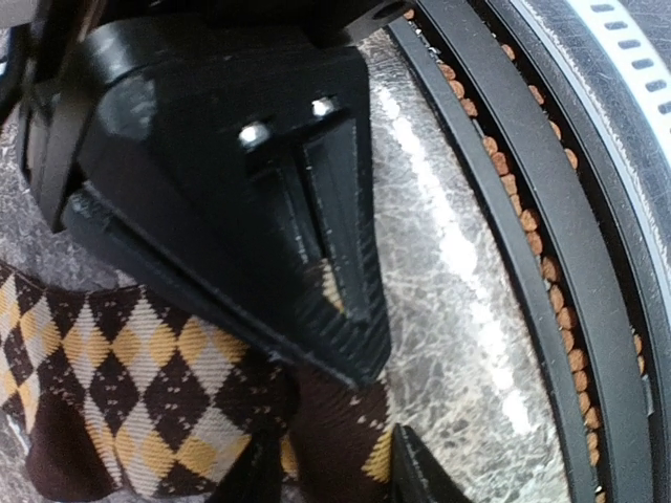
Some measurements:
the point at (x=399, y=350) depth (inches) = 4.1
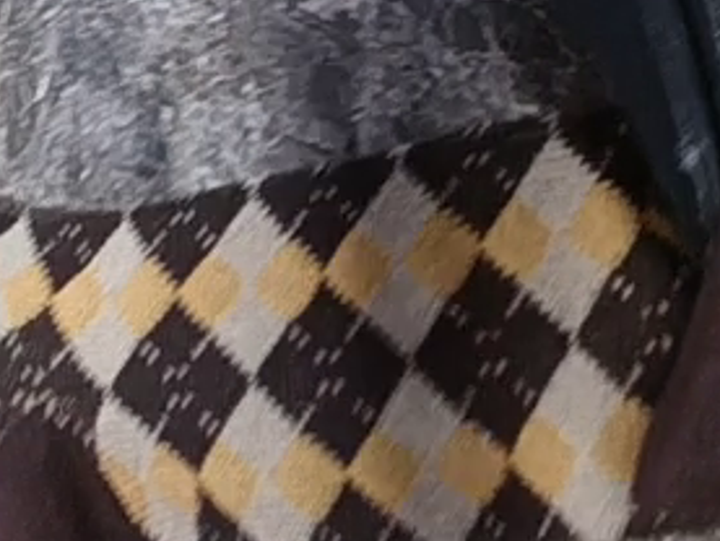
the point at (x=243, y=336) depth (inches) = 6.7
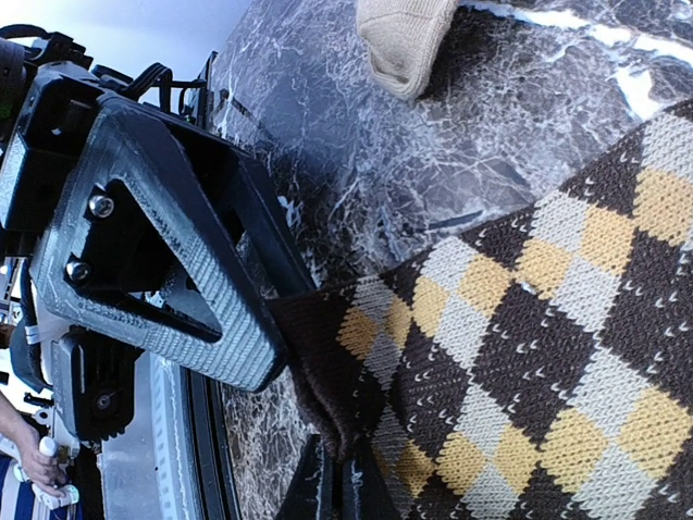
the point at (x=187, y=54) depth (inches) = 18.5
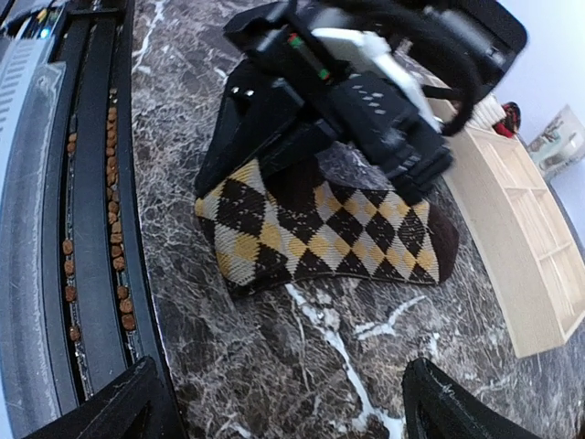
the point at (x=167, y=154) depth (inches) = 7.8
